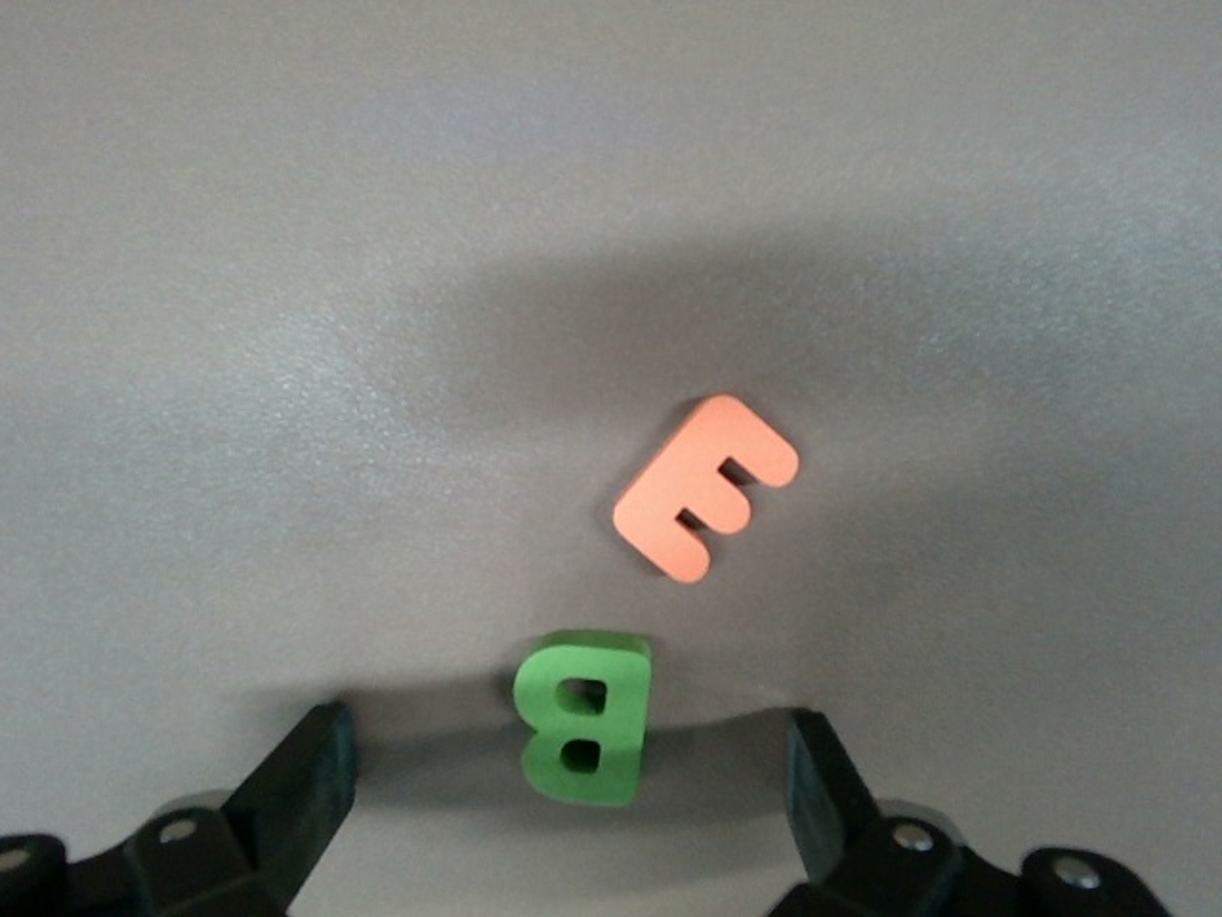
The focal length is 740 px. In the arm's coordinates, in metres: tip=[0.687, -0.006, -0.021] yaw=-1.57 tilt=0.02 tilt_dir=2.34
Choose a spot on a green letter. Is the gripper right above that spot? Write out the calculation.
Green letter: pixel (583, 679)
Spot straight below the gripper: (570, 746)
Gap right in the picture ~ 0.004 m
Gap up in the picture ~ 0.022 m
Picture right, in the arm's axes = (cos(yaw), sin(yaw)) = (cos(-1.57), sin(-1.57)) = (0.001, -1.000)
Picture up, in the arm's axes = (-sin(yaw), cos(yaw)) = (1.000, 0.001)
Move = gap right * picture right + gap up * picture up = 0.004 * (0.001, -1.000) + 0.022 * (1.000, 0.001) = (0.022, -0.004) m
New position = tip + move = (0.687, -0.006) + (0.022, -0.004) = (0.709, -0.010) m
Distance to move = sqrt(0.022**2 + (-0.004)**2) = 0.022 m
Lined up (within 0.02 m)? 0.022 >= 0.02, so no
